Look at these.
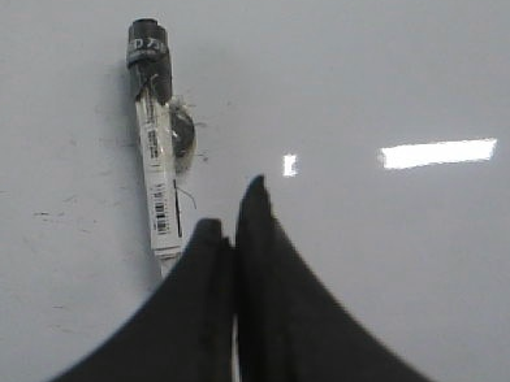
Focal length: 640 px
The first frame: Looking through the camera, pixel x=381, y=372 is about 7.3 cm away.
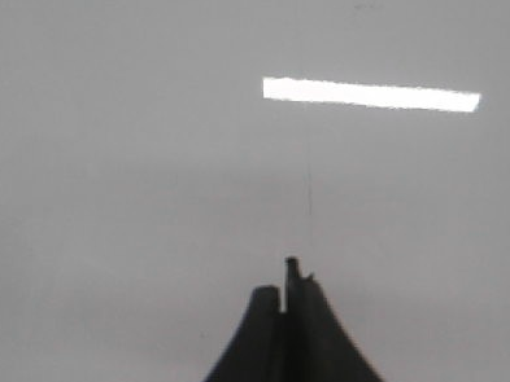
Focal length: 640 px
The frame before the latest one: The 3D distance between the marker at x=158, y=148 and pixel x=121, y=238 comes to 5.4 cm.
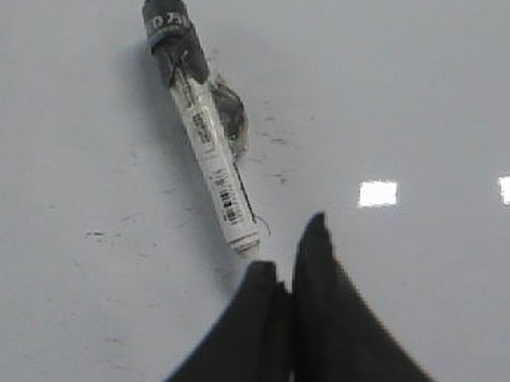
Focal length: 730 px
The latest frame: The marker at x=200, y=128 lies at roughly 30.9 cm from the camera.
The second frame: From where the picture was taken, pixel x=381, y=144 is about 29.9 cm away.
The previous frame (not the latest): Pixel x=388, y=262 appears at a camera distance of 29.4 cm.
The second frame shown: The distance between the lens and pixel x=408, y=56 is 30.1 cm.
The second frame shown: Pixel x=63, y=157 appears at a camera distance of 31.2 cm.
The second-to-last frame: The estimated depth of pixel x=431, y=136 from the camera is 29.8 cm.
